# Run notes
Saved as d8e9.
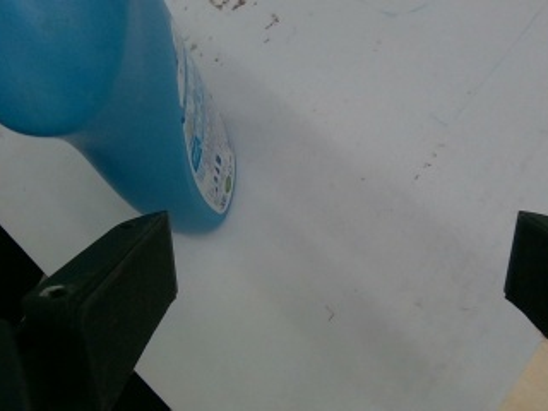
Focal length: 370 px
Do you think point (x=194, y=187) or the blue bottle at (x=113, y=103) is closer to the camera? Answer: the blue bottle at (x=113, y=103)
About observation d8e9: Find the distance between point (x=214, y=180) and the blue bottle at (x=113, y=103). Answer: 9.3 cm
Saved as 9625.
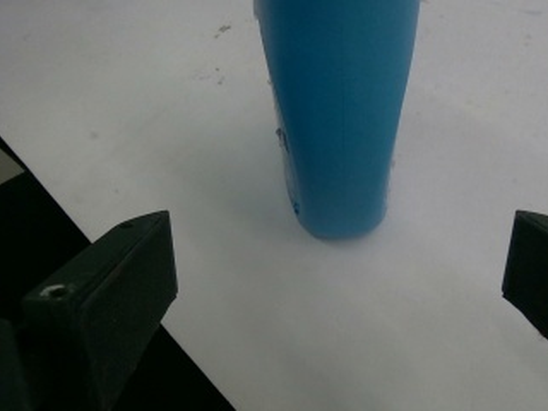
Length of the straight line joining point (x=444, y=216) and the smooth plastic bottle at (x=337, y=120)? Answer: 9.3 cm
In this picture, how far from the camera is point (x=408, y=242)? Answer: 17.1 cm
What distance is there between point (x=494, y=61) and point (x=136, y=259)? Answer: 24.4 cm
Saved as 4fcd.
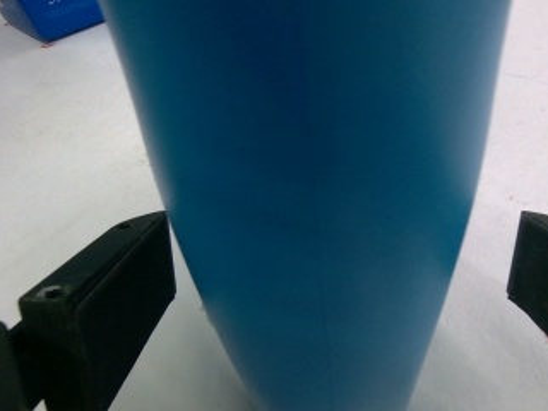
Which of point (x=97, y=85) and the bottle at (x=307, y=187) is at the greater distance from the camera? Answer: point (x=97, y=85)
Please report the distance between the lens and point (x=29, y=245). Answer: 17.3 cm
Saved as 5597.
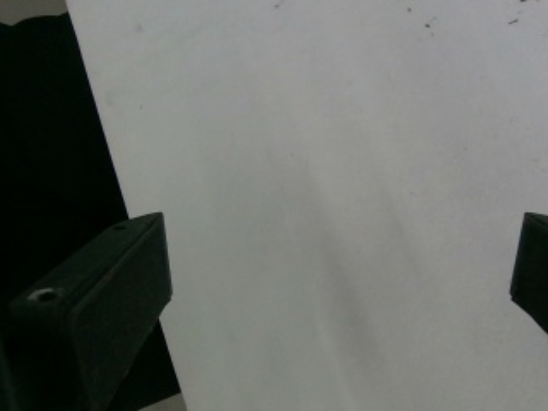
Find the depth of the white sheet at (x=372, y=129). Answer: 18.5 cm
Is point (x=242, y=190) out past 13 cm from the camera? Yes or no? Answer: yes
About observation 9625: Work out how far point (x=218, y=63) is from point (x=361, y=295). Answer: 18.7 cm
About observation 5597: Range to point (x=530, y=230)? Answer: 8.4 cm
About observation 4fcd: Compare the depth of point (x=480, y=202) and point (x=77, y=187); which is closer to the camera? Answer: point (x=480, y=202)
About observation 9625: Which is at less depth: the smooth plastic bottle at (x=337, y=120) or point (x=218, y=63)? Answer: the smooth plastic bottle at (x=337, y=120)
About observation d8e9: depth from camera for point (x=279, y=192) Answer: 24.7 cm
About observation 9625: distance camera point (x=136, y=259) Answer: 7.8 cm
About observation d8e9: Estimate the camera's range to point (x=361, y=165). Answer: 24.6 cm
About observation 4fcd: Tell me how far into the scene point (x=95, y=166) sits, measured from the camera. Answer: 20.6 cm
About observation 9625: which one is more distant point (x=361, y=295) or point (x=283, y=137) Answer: point (x=361, y=295)
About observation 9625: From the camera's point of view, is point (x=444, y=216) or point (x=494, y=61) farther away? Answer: point (x=494, y=61)
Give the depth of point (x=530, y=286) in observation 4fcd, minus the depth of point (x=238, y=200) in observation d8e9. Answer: -16.7 cm
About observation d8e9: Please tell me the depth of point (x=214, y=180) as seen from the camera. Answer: 21.6 cm
